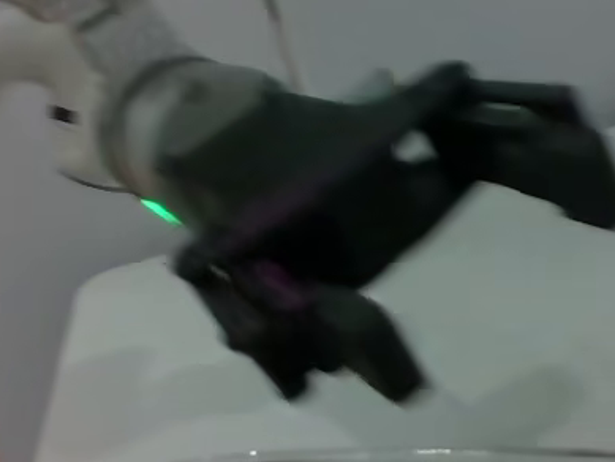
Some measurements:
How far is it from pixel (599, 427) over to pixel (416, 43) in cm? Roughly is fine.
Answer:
38
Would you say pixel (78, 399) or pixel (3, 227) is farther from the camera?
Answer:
pixel (3, 227)
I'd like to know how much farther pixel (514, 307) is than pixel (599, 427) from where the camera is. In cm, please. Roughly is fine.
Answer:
12
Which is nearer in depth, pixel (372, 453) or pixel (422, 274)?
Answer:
pixel (372, 453)
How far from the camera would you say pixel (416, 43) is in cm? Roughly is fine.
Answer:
77
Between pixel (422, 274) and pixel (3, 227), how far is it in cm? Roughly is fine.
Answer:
35
